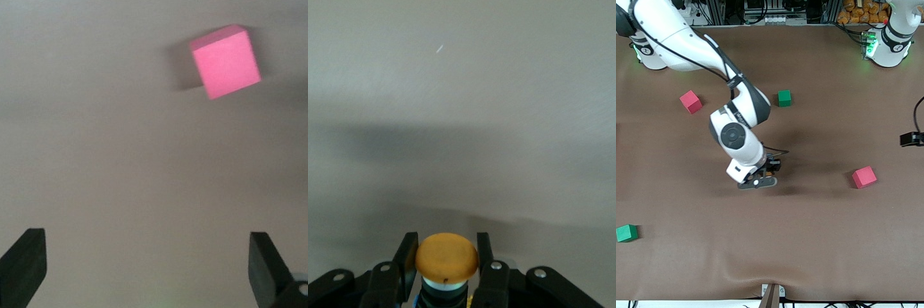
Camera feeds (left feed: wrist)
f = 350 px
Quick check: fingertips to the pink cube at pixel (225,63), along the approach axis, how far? 8.7in
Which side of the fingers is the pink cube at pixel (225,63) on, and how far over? 2.8in to the right
